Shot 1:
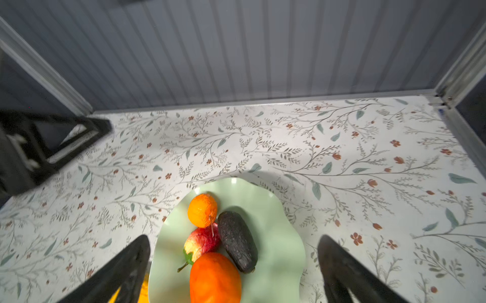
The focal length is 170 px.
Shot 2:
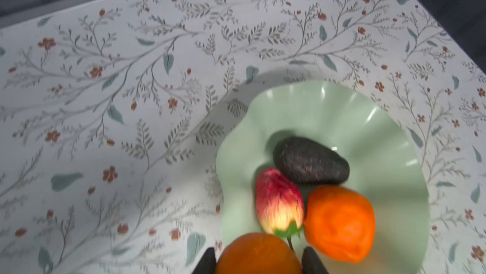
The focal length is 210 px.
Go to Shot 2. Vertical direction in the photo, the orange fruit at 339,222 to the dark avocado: up.
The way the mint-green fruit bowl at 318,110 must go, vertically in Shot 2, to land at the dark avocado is down.
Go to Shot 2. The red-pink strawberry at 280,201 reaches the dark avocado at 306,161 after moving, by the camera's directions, 3.1 cm to the right, 3.6 cm up and 1.7 cm forward.
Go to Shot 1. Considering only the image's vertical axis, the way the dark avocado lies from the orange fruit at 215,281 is up.
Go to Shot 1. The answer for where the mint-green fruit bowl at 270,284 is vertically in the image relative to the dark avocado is down.
